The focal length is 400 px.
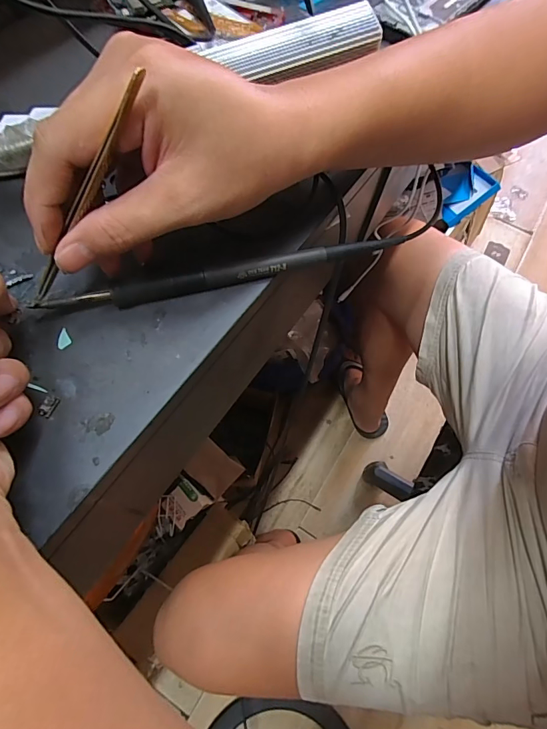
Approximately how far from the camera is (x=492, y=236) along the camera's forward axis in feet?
4.248

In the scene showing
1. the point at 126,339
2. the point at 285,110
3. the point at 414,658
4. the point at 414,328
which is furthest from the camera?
the point at 414,328

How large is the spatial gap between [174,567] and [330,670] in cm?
37.1

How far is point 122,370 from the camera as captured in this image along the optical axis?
227 mm

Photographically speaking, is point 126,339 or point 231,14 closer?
point 126,339

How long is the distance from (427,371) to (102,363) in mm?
453

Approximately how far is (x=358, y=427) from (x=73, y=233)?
883 millimetres

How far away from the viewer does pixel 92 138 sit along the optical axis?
0.551ft

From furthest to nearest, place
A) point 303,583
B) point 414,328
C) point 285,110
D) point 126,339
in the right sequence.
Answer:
point 414,328 > point 303,583 > point 126,339 > point 285,110

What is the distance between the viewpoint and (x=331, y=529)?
3.023 ft

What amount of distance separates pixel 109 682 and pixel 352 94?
289 millimetres

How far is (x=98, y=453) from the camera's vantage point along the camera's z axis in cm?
20.7

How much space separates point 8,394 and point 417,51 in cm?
29.1

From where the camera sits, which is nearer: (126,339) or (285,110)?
(285,110)

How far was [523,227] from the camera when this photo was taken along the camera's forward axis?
1.343 metres

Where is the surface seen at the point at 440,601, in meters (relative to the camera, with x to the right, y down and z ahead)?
(0.148, 0.210, 0.354)

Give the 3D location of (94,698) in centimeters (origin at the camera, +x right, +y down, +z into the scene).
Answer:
(-5.9, 10.9, 13.1)

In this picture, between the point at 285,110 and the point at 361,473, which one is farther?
the point at 361,473

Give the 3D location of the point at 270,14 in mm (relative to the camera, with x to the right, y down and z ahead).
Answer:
(-3, -326, 374)

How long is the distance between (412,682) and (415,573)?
8.3cm

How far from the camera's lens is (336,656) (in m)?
0.355

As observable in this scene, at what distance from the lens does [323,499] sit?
95.3cm

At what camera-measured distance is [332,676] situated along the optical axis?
356 millimetres
